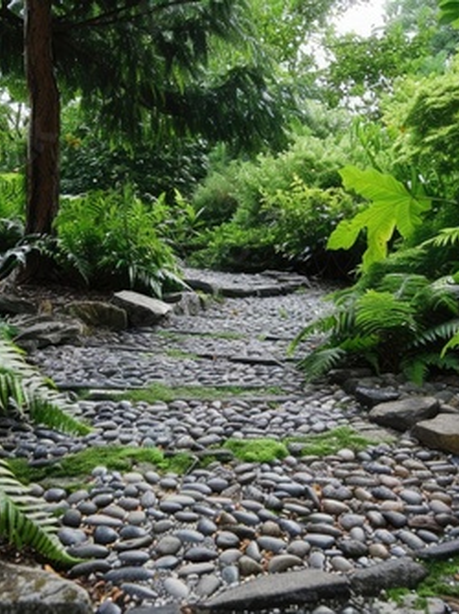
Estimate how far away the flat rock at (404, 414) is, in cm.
237.3
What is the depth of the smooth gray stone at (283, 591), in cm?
129.2
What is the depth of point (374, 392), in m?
2.619
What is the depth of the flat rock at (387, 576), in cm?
136.3
